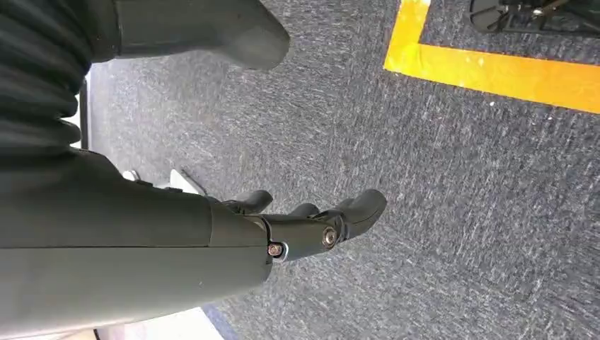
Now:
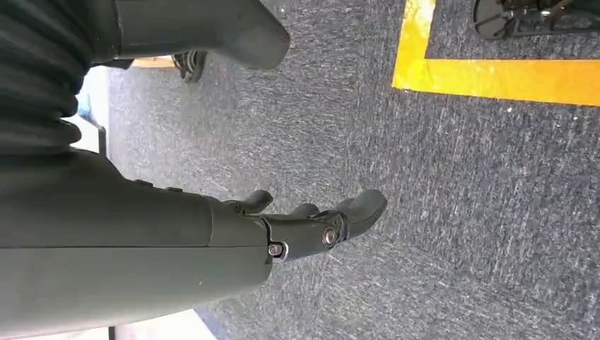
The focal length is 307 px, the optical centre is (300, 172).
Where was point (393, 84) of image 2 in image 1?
[384, 66]
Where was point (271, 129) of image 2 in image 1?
[260, 99]
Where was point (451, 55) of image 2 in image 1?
[443, 43]
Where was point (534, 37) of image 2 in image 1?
[524, 34]
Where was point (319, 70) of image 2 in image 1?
[313, 43]
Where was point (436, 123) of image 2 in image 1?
[422, 109]
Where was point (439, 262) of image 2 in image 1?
[409, 242]
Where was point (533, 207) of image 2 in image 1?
[500, 198]
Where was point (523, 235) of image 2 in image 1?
[488, 223]
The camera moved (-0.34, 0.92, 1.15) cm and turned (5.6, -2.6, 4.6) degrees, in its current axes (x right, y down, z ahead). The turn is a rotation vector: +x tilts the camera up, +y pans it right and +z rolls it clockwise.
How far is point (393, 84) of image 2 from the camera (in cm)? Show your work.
Same point in image 1: (384, 66)
Lens distortion: small
Corrected for the turn = (384, 66) rotated by (-5.6, 2.6, -4.6) degrees = (389, 91)
Parallax in y = 91 - 84 = 7 px, too small to triangulate
Depth by eye ≈ 61.3 cm
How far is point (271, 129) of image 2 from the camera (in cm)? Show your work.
Same point in image 1: (260, 99)
Lens distortion: small
Corrected for the turn = (260, 99) rotated by (-5.6, 2.6, -4.6) degrees = (270, 133)
Parallax in y = 133 - 129 = 4 px, too small to triangulate
Depth by eye ≈ 89.1 cm
